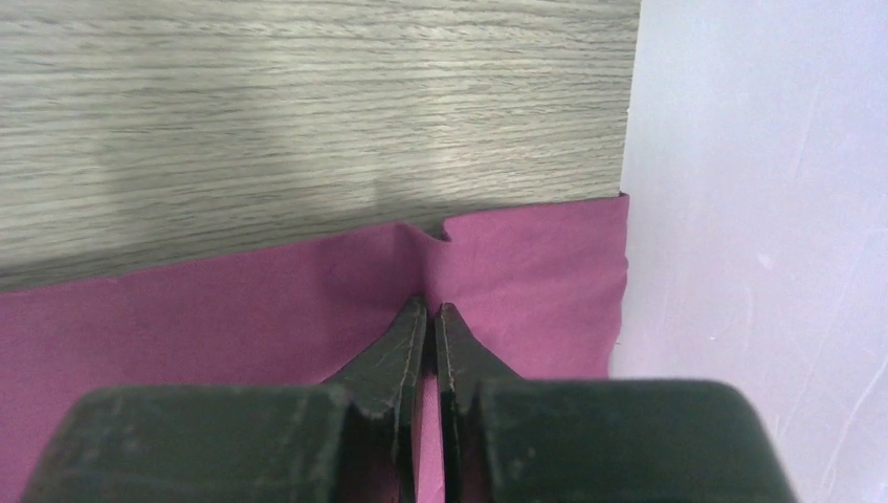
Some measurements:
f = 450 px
What lateral offset separates the cloth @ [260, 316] from the gripper's fingertips?
Around 5.0 cm to the left.

The cloth — depth?
About 13.3 cm from the camera.

